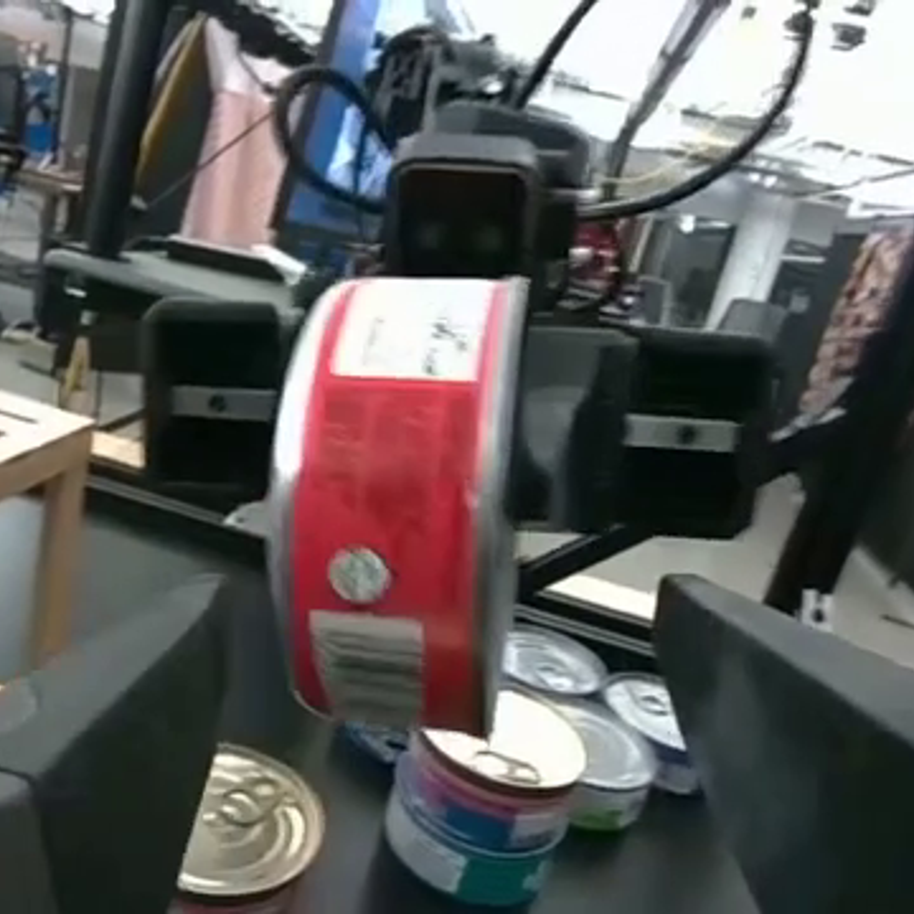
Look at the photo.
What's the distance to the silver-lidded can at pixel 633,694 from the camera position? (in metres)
0.544m
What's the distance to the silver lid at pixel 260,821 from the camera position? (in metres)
0.345m
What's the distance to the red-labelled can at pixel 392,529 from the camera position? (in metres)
0.126m
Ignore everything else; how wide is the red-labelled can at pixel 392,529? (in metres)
0.037m
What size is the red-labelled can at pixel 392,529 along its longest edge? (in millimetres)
77mm
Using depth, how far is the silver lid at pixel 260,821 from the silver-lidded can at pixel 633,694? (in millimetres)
296mm
